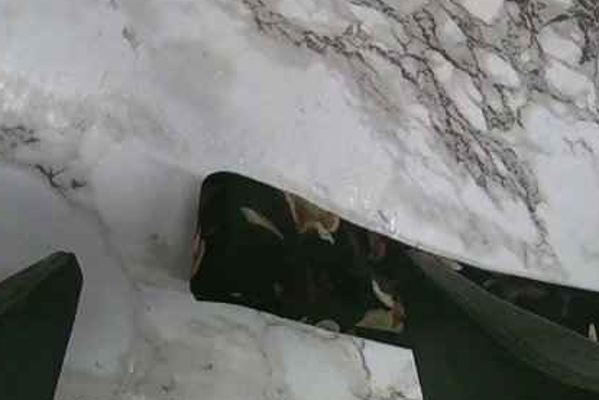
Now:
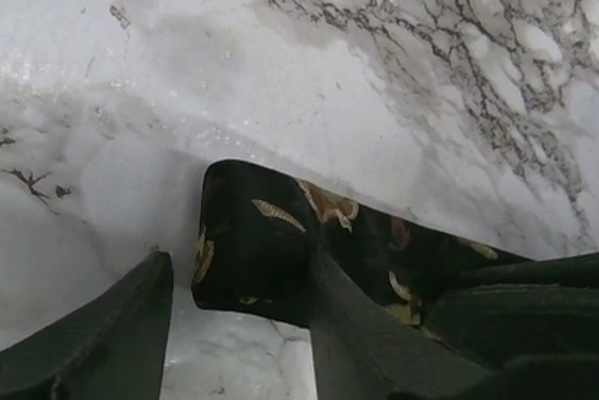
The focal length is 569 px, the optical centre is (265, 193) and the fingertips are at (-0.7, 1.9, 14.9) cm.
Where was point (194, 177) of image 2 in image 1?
[191, 178]
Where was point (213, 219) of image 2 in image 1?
[206, 222]
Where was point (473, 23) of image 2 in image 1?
[439, 51]
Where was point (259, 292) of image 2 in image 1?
[245, 288]
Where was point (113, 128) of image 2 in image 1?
[122, 132]
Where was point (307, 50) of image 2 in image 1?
[290, 70]
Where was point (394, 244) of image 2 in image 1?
[373, 254]
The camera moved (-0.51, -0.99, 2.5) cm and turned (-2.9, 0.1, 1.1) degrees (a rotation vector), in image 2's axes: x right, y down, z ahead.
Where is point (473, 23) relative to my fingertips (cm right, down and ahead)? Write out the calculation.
Match in image 1: (439, 51)
Lens distortion: small
With the camera's turn undone = (439, 51) rotated by (2.9, -0.1, -1.1) degrees = (437, 17)
Shift in x = 437 - 473 = -36 px
Pixels from centre = 437 - 265 = 172 px
Depth = (focal length * move right - pixels from centre * move ahead) / shift = (569 * (-0.51) - 172 * 2.5) / (-36) = (-290.19 - 430) / (-36) = -720.19 / (-36) = 20.0 cm
Right of the camera = (x - centre x) * depth / focal length = (473 - 265) * 20.0 / 569 = 7.3 cm
Down from the camera = (y - centre y) * depth / focal length = (23 - 193) * 20.0 / 569 = -6.0 cm
Offset = (right, down, depth) - fingertips = (7.3, -6.0, 20.0) - (-0.7, 1.9, 14.9) = (8.0, -7.9, 5.1) cm
Between the fingers? no
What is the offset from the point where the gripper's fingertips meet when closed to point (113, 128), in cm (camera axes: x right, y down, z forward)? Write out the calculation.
Match in image 1: (122, 132)
Lens distortion: small
With the camera's turn undone = (122, 132) rotated by (2.9, -0.1, -1.1) degrees = (119, 105)
Shift in y = 105 - 128 = -23 px
Pixels from centre = 105 - 193 = -88 px
Depth = (focal length * move down - pixels from centre * move ahead) / shift = (569 * (-0.99) - (-88) * 2.5) / (-23) = (-563.31 - (-220)) / (-23) = -343.31 / (-23) = 14.9 cm
Right of the camera = (x - centre x) * depth / focal length = (113 - 265) * 14.9 / 569 = -4.0 cm
Down from the camera = (y - centre y) * depth / focal length = (128 - 193) * 14.9 / 569 = -1.7 cm
Offset = (right, down, depth) - fingertips = (-4.0, -1.7, 14.9) - (-0.7, 1.9, 14.9) = (-3.3, -3.6, 0.0) cm
Between the fingers? no
